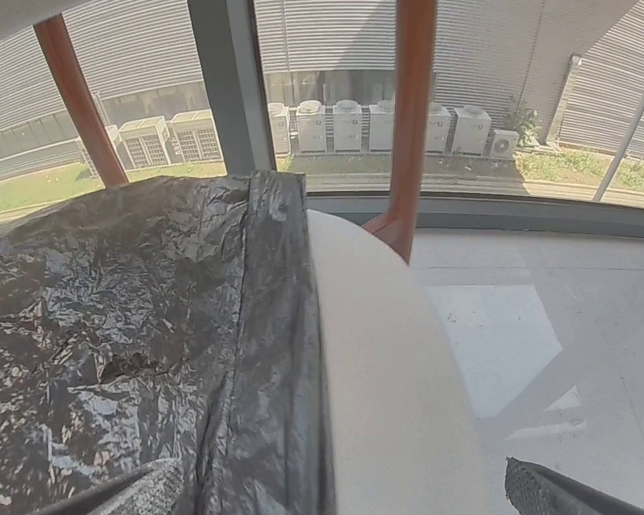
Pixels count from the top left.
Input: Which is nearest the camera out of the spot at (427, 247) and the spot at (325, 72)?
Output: It's the spot at (325, 72).
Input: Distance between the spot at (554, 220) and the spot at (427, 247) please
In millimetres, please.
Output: Just about 397 mm.
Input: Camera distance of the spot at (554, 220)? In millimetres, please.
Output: Estimated at 873 mm.
